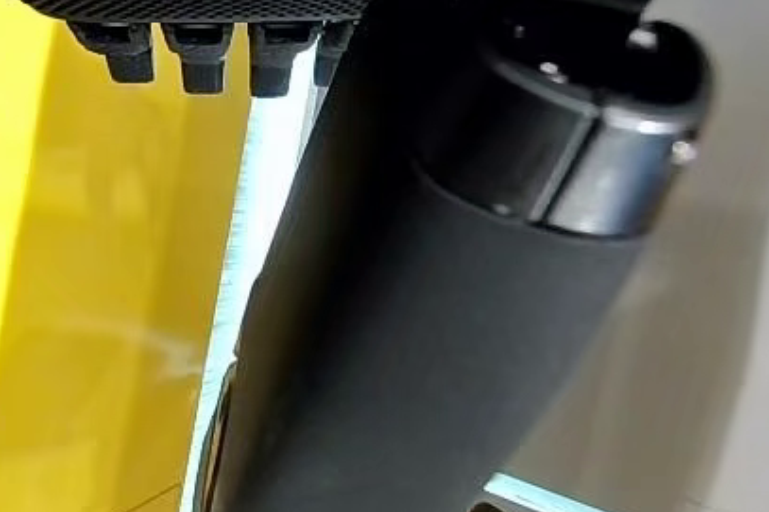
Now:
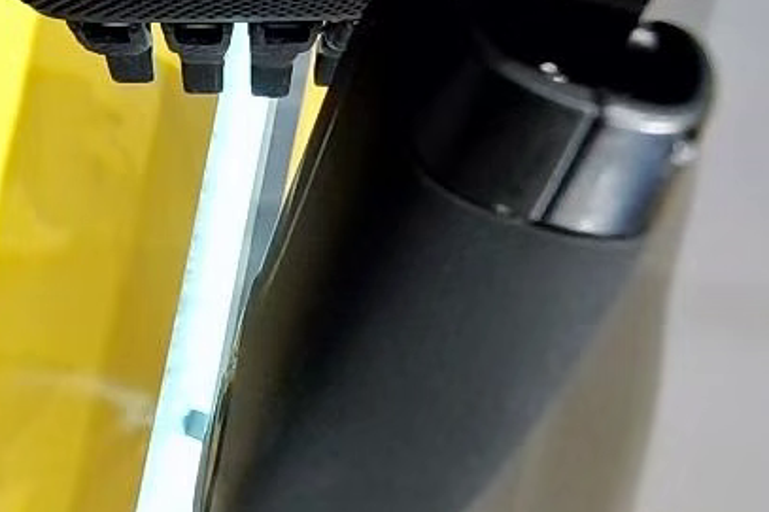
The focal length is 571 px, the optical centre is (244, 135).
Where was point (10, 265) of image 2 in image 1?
[55, 203]
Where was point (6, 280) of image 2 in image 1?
[51, 218]
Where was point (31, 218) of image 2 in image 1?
[74, 156]
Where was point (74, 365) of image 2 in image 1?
[124, 307]
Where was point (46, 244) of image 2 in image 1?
[90, 184]
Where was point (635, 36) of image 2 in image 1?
on the gripper
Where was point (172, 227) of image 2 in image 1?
[220, 172]
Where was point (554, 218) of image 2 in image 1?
on the gripper
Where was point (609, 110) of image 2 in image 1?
on the gripper
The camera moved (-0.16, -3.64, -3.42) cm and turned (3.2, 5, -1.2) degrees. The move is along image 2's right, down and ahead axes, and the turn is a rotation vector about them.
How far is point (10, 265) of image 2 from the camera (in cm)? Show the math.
Same point in image 1: (55, 203)
Lens distortion: small
Corrected for the turn = (55, 203) rotated by (-3.2, -5, 1.2) degrees = (-6, 234)
Disparity in y = 234 - 265 = -31 px
Pixels from centre = 234 - 135 = 99 px
Depth = (focal length · move down - pixels from centre · move ahead) / disparity = (571 · (-3.64) - 99 · (-3.42)) / (-31) = (-2078.44 - (-338.58)) / (-31) = -1739.86 / (-31) = 56.1 cm
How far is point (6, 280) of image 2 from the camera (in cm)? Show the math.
Same point in image 1: (51, 218)
Lens distortion: small
Corrected for the turn = (51, 218) rotated by (-3.2, -5, 1.2) degrees = (-11, 250)
Disparity in y = 250 - 280 = -30 px
Pixels from centre = 250 - 135 = 115 px
Depth = (focal length · move down - pixels from centre · move ahead) / disparity = (571 · (-3.64) - 115 · (-3.42)) / (-30) = (-2078.44 - (-393.3)) / (-30) = -1685.14 / (-30) = 56.2 cm
